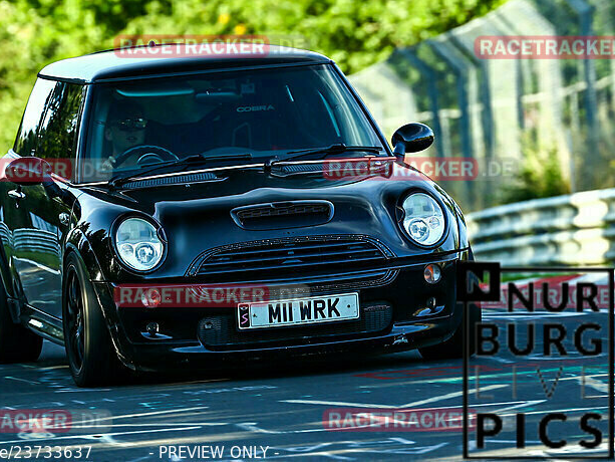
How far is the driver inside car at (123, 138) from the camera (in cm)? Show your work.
Opposite edges: (125, 102), (115, 168)
Actual size ≈ 36.3 cm
Size in the image = sqrt((125 - 115)^2 + (168 - 102)^2) = 67 px
Focal length ≈ 3520 px
Depth = focal length * actual size / size in the image = 3520 * 36.3 / 67 = 1907.1 cm
